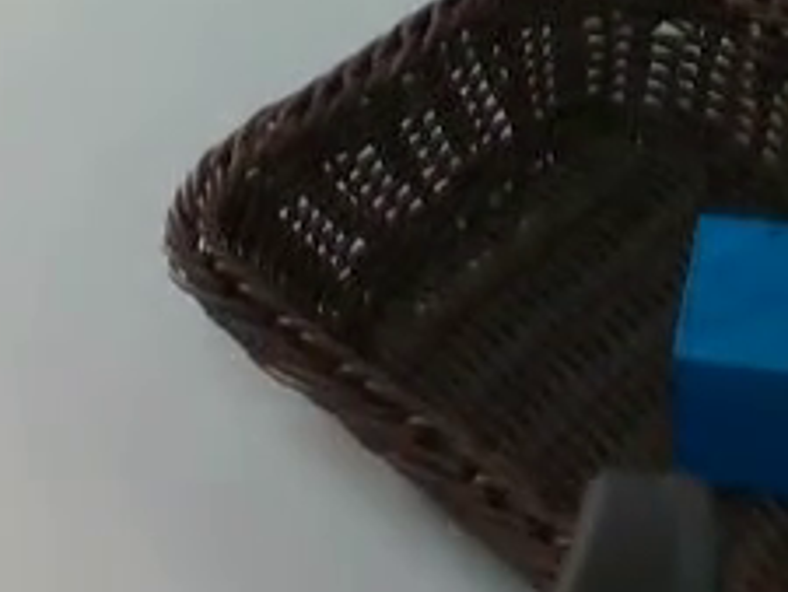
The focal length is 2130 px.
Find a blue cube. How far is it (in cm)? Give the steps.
Pixel: (779, 299)
Edges: (764, 492), (787, 224)
Span in pixels = √((787 − 764)² + (492 − 224)²) = 269 px
Actual span ≈ 6.8 cm
Distance from the camera = focal length × actual span / span in pixels = 2130 × 6.8 / 269 = 53.8 cm
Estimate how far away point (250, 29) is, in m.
0.718
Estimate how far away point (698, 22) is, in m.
0.639
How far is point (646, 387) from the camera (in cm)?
57.7
